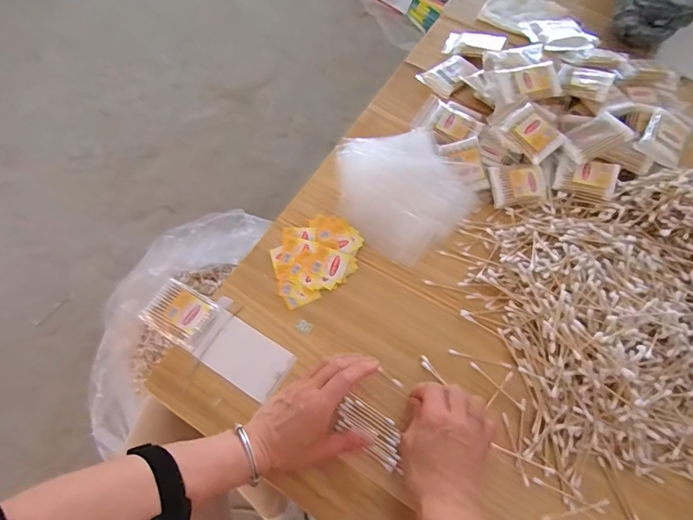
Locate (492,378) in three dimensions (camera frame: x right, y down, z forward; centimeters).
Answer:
(16.1, 13.1, 46.9)

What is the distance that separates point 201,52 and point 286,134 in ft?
1.696

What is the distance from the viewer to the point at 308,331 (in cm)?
47.9

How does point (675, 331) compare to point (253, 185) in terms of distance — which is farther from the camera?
point (253, 185)

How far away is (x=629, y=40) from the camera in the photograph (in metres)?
0.711

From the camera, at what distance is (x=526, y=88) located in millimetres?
585

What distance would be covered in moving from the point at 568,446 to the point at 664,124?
0.427 metres

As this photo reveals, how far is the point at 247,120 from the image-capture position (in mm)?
1234

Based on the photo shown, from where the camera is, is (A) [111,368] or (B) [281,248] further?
(A) [111,368]

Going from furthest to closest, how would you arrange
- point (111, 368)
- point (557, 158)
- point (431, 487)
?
point (111, 368)
point (557, 158)
point (431, 487)

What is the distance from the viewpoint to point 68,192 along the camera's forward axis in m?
1.067

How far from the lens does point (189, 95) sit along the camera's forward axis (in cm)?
142.7

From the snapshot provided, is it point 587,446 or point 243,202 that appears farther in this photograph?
point 243,202

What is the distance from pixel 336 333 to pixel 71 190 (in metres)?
0.984

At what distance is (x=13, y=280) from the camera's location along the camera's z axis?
1006mm

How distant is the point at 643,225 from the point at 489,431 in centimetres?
34.2

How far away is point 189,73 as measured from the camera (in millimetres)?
1398

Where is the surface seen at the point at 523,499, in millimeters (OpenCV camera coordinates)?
(171, 233, 412)

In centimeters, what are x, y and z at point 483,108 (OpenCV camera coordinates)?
(21.5, -24.1, 66.9)

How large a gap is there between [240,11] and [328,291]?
1.390 metres

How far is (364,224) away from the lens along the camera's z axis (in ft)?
1.748

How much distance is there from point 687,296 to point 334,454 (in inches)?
16.95

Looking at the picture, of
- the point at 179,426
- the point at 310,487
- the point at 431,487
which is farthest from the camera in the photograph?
the point at 179,426
